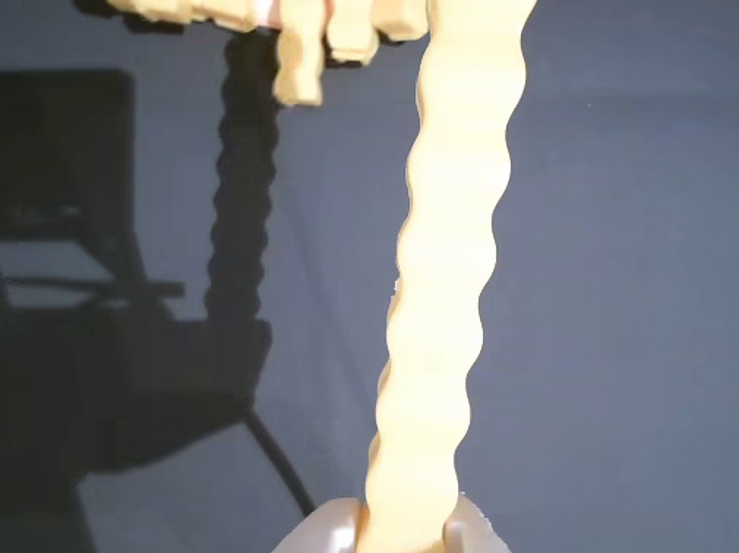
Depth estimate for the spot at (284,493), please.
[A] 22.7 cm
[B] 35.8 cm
A
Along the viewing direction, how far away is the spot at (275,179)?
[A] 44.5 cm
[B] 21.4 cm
B
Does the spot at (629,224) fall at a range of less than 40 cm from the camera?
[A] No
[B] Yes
B
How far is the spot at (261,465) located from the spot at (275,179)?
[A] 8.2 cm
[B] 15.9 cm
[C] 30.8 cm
A
